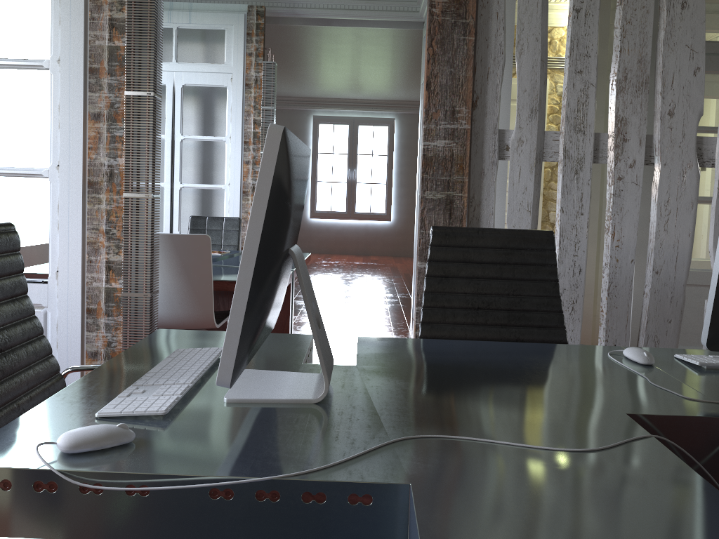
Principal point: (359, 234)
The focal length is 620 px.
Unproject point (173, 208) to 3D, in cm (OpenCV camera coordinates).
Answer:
(-168, -23, 562)

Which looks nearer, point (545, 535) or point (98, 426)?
point (545, 535)

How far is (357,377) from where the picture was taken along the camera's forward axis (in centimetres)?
130

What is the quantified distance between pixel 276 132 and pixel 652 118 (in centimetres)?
347

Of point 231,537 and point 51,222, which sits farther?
point 51,222

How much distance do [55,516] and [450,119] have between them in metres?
1.88

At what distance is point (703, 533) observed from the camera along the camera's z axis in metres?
0.72

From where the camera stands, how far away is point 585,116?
7.84 ft

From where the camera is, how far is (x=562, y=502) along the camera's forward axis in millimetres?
784

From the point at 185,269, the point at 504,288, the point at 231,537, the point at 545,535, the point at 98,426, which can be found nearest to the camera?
the point at 545,535

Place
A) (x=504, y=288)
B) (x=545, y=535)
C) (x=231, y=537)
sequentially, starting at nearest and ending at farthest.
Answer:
(x=545, y=535) < (x=231, y=537) < (x=504, y=288)

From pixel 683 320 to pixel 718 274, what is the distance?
2999 millimetres

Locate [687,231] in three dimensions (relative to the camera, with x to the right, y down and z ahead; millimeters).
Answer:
(1270, -14, 2411)

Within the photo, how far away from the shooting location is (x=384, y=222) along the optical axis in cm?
1217

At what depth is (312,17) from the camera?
580cm

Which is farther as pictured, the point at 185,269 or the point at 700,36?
the point at 185,269

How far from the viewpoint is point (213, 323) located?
2.99 m

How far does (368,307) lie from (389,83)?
16.3ft

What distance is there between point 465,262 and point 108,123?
1.50 m

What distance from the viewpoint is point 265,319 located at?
107 centimetres

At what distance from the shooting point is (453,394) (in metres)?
1.21

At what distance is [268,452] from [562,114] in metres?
1.92

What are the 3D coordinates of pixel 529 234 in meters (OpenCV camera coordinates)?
(0.57, 0.00, 2.09)
